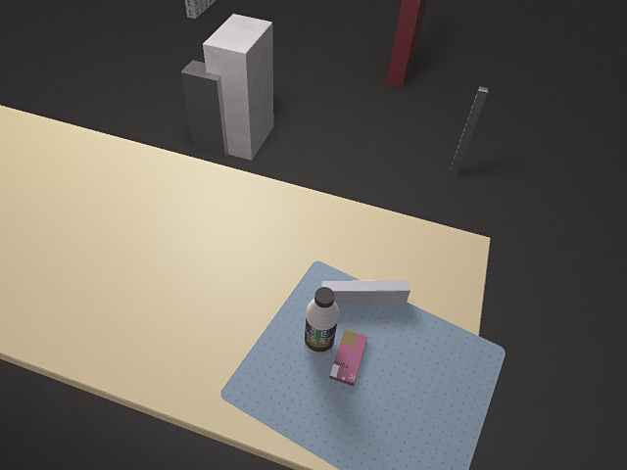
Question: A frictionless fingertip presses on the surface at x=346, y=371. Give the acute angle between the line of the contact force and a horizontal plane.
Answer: 90°

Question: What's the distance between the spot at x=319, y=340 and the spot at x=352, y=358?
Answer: 7 centimeters

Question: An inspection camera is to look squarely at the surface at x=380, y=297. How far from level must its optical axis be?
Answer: 0°

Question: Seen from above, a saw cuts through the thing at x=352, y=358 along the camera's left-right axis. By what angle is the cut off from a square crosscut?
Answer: 15°

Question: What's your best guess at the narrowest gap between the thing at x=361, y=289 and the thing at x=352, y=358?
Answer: 6 centimeters

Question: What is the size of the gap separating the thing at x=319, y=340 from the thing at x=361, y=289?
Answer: 5 centimeters

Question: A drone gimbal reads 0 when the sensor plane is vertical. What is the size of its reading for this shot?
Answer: 49°

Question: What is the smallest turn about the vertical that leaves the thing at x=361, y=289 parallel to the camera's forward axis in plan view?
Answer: 84°

